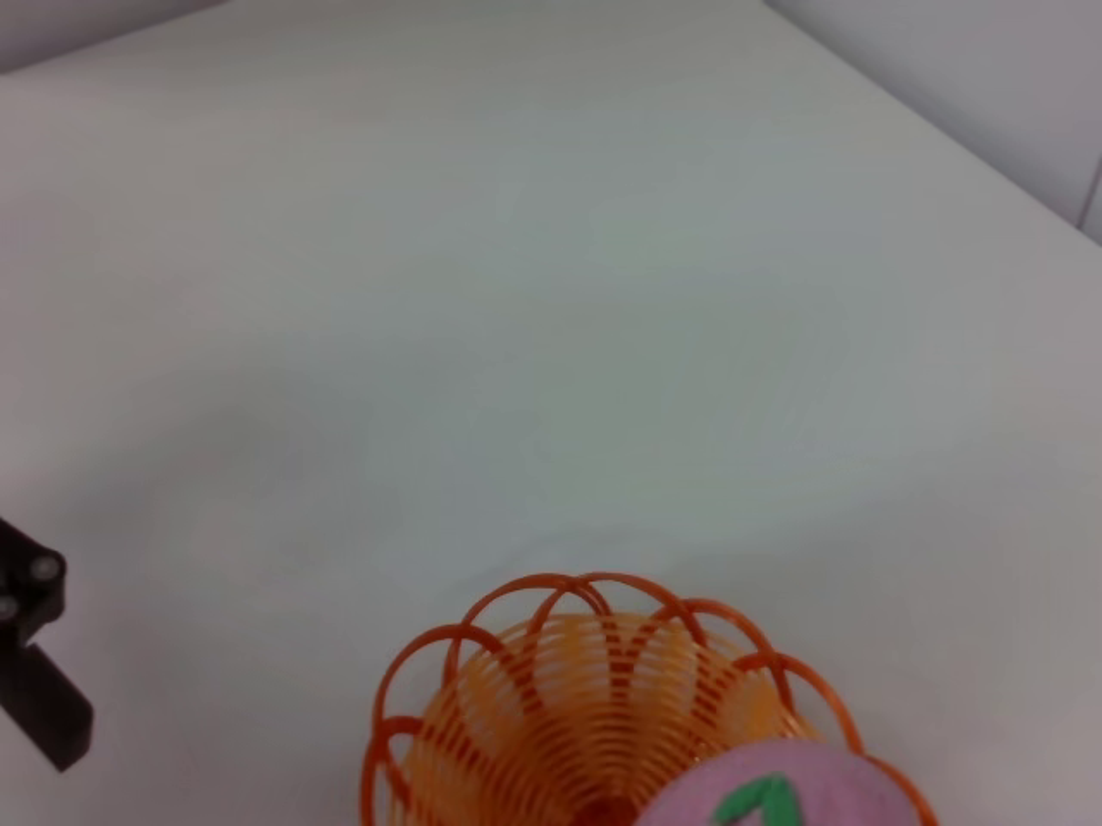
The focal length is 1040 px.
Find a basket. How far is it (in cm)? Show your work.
Position in the image: (575, 713)
Opposite edges: (376, 699), (839, 699)
Size in pixels = 839 - 376 = 463 px
True size ≈ 12.9 cm
Distance from the camera = focal length · true size / size in pixels = 1040 · 12.9 / 463 = 29.0 cm
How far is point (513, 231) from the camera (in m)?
0.440
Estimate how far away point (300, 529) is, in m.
0.347
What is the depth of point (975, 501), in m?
0.332
